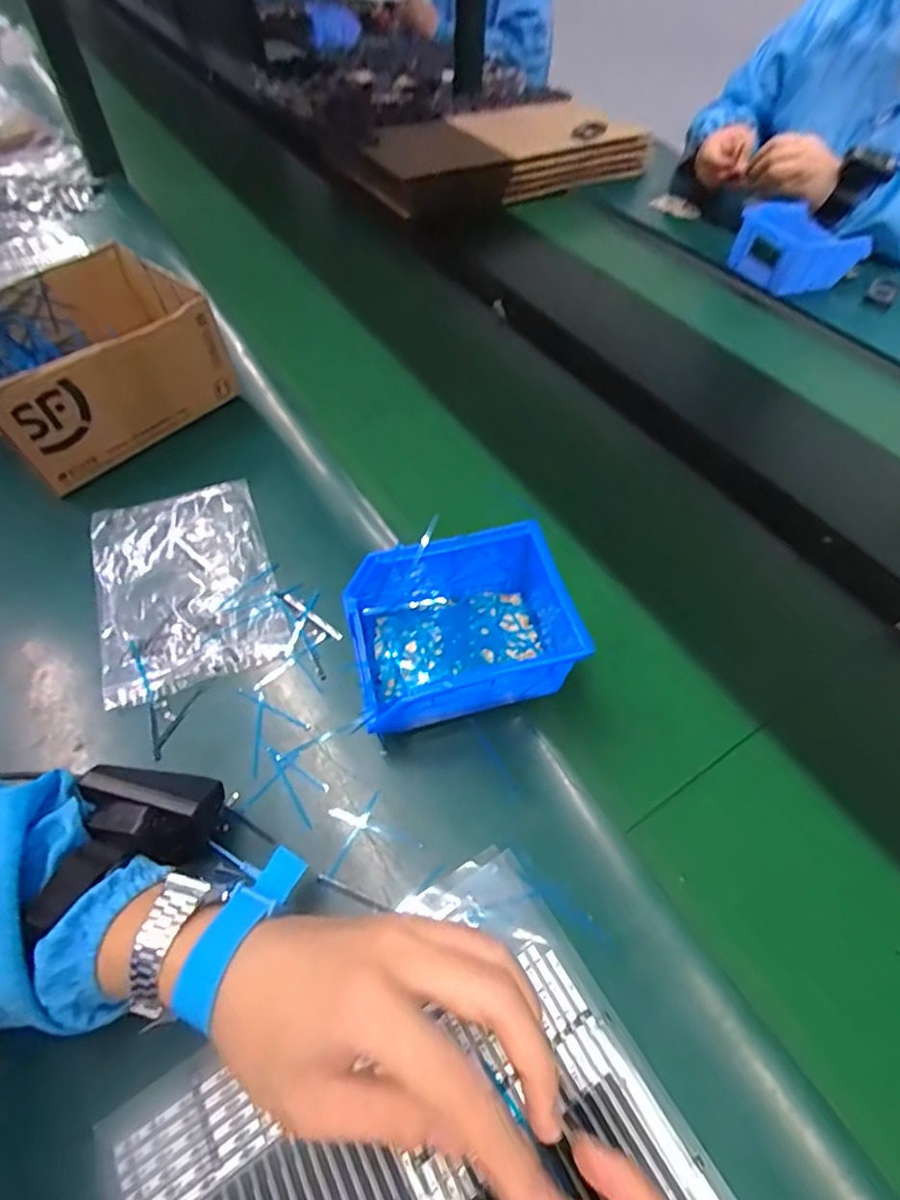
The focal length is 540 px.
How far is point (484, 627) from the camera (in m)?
0.331
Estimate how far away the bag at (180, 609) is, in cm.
42.9
